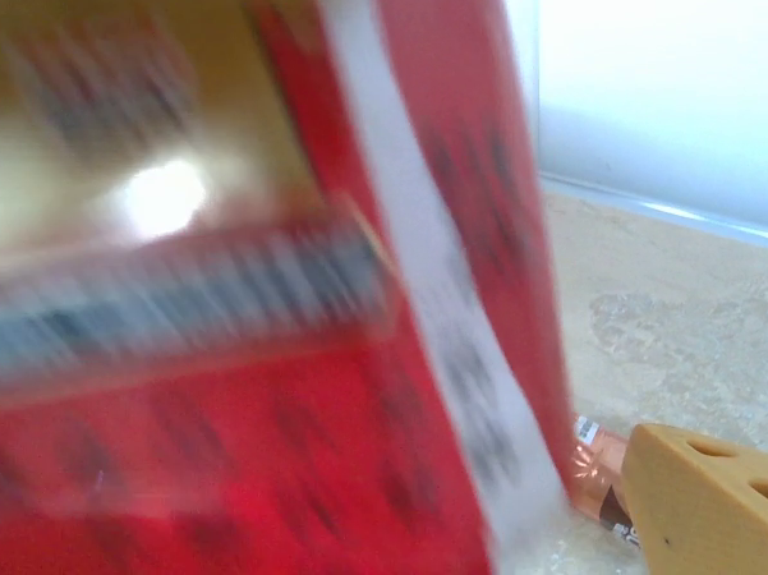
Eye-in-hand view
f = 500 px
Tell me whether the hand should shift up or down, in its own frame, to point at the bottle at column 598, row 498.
down
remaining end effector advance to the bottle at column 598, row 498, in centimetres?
14.7 cm
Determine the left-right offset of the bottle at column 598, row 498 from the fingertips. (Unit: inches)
right by 5.1 in
